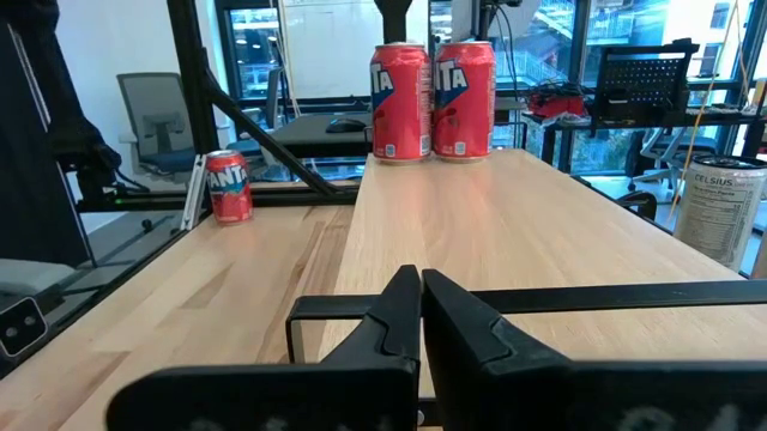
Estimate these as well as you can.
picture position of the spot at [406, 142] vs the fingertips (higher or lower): Higher
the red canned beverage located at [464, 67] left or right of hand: Right
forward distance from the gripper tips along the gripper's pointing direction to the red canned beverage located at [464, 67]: 12.6 in
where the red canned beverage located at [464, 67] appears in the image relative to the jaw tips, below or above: Above
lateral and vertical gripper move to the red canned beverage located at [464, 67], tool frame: 2.5 in right; 2.3 in up
